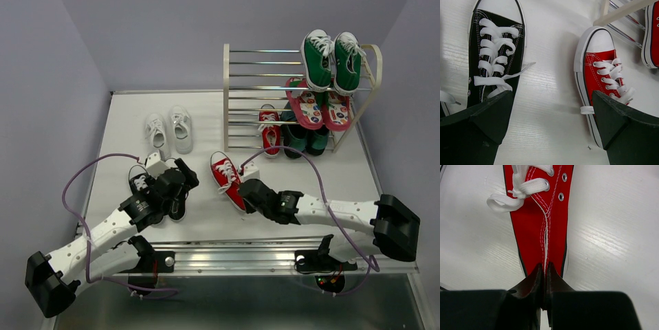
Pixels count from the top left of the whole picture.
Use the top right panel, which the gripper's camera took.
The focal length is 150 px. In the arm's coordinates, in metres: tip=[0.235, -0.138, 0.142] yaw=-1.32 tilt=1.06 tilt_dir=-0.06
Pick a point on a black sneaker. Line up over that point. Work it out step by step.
Black sneaker: at (497, 49)
Where the gripper would land: (519, 92)
Offset right in the image ≈ -0.047 m
Offset up in the image ≈ 0.058 m
Image right, in the arm's axes = (cos(yaw), sin(yaw)) = (cos(-1.32), sin(-1.32)) = (0.248, -0.969)
Image up, in the arm's axes = (-sin(yaw), cos(yaw)) = (0.969, 0.248)
Move = offset right · image right + offset up · image up = -0.047 · (0.248, -0.969) + 0.058 · (0.969, 0.248) = (0.045, 0.060) m
New position = tip + move = (0.235, -0.138) + (0.045, 0.060) = (0.280, -0.078) m
Distance to move = √(0.045² + 0.060²) = 0.075 m
Already lined up (within 0.02 m)? 0.075 ≥ 0.02, so no
